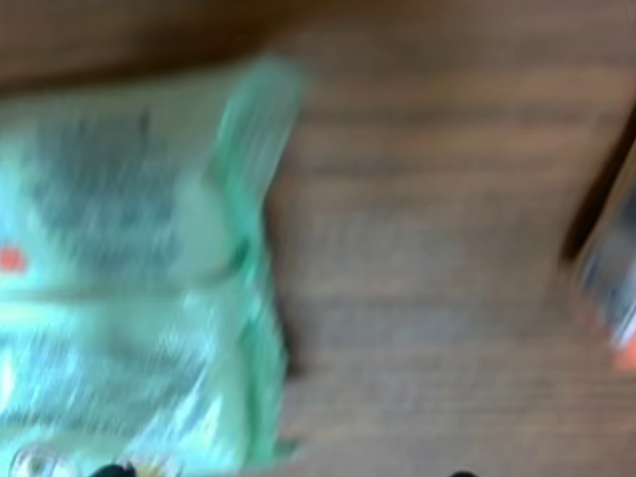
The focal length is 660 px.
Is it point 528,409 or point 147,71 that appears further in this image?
point 528,409

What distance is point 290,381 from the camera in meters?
0.143

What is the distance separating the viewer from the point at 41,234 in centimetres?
11.2

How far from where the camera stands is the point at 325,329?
137 mm

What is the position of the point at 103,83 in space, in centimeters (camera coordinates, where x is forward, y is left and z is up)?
(11.3, 3.7, 2.7)

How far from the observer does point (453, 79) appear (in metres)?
0.113

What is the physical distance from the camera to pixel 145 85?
11.0 centimetres

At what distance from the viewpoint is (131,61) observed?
11.2 centimetres

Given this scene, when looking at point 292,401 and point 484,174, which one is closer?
point 484,174

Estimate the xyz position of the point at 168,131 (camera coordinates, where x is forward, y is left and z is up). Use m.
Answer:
(0.106, 0.025, 0.017)

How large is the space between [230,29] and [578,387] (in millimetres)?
104

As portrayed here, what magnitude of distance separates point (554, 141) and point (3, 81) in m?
0.098

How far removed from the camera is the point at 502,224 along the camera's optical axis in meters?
0.125

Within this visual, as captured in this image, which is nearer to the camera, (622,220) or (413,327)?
(622,220)

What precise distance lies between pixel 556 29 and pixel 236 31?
53mm

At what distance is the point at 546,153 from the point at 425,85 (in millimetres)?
26

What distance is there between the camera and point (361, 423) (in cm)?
14.8
